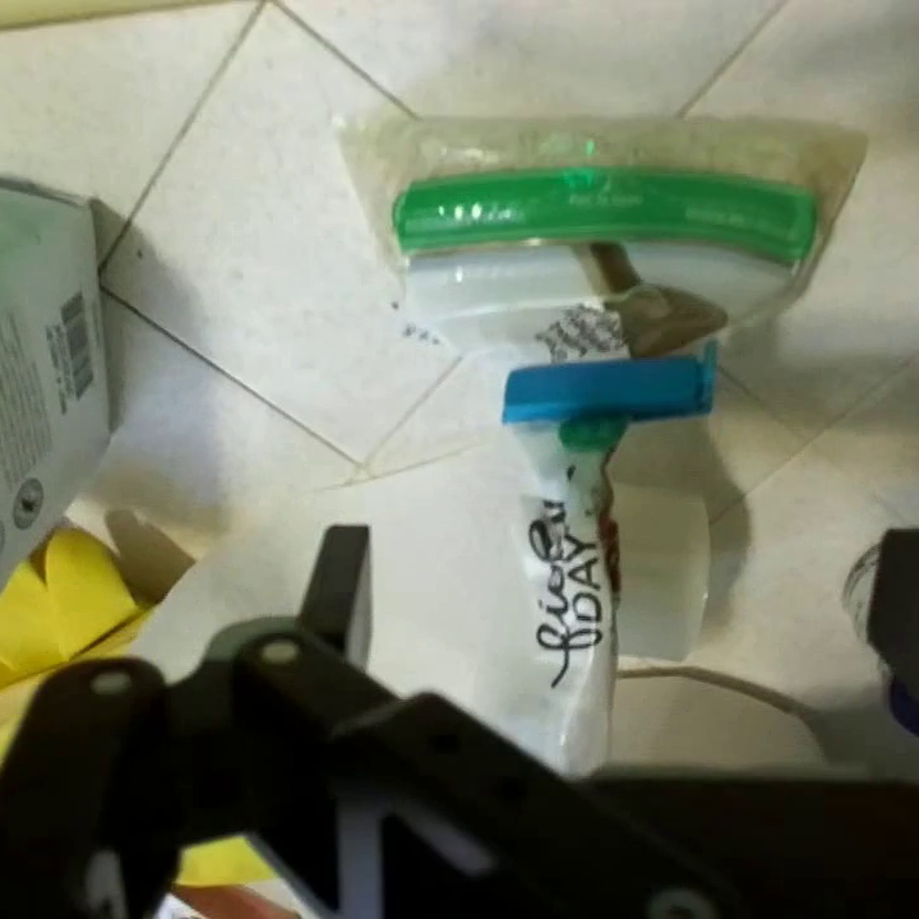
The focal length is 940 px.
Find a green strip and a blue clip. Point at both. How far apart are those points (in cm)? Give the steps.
Green strip: pixel (558, 206), depth ≈ 24.1 cm
Blue clip: pixel (655, 387), depth ≈ 23.8 cm
Difference in the image plane ≈ 5.3 cm
Depth difference = 24.1 − 23.8 = 0.3 cm
Total distance = √(difference in the image plane² + depth difference²) = √(5.3² + 0.3²) = 5.3 cm
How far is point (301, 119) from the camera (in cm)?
27.2
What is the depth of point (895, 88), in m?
0.255
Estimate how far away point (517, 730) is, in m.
0.235
